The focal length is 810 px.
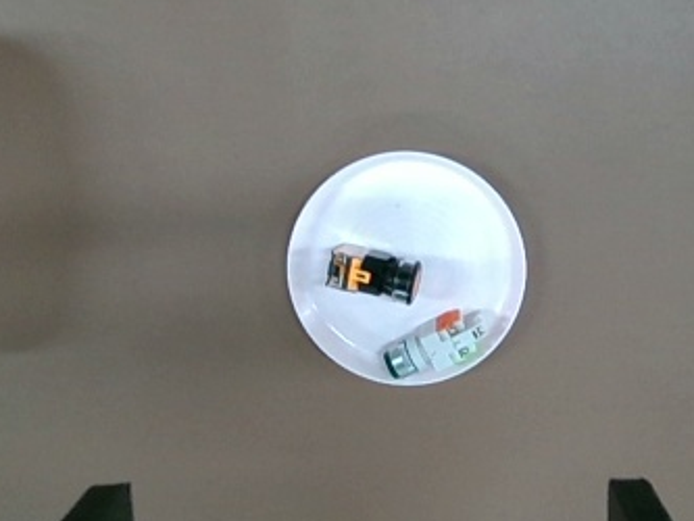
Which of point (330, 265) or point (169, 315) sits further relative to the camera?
point (169, 315)

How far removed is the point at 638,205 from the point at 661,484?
0.232m

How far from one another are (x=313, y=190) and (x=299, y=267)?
0.061 m

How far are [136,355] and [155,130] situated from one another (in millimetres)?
185

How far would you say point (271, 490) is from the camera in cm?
69.3

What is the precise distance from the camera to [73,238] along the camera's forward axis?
0.668 meters

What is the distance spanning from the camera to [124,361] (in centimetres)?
68.5

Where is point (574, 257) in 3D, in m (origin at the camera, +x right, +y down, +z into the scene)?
(0.178, -0.003, 0.620)

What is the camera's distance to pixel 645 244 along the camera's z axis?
2.001ft

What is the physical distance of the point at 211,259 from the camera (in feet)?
2.158

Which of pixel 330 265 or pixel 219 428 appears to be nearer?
pixel 330 265

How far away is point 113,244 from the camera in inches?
26.18

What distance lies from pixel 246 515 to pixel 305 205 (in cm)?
26.9

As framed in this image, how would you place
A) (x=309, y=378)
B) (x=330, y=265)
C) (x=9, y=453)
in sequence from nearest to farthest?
(x=330, y=265)
(x=309, y=378)
(x=9, y=453)

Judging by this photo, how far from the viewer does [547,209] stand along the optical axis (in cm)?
61.4

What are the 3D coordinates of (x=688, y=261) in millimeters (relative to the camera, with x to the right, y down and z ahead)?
(266, 1, 608)

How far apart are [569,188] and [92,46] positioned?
0.385 m

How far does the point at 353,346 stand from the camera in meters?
0.652

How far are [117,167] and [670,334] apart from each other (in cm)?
45.6

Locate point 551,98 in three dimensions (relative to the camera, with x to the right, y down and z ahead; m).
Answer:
(0.155, -0.123, 0.595)

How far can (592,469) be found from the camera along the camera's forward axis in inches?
25.77

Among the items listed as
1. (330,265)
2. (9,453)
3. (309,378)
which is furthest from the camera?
(9,453)
